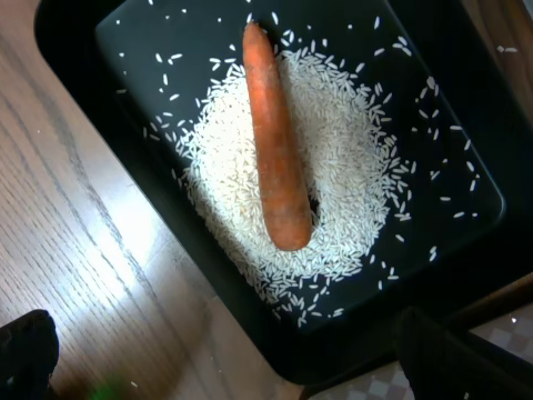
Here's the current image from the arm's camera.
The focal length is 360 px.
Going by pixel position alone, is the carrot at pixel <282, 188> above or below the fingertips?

Above.

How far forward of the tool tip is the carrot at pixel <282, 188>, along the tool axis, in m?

0.121 meters.

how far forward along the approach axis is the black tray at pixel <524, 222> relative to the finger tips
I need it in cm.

11.7 centimeters.

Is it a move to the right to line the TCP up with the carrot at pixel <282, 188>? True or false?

True.

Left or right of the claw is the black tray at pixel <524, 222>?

Right.

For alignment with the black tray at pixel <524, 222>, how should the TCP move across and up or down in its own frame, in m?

Right: 0.183 meters and down: 0.035 meters.

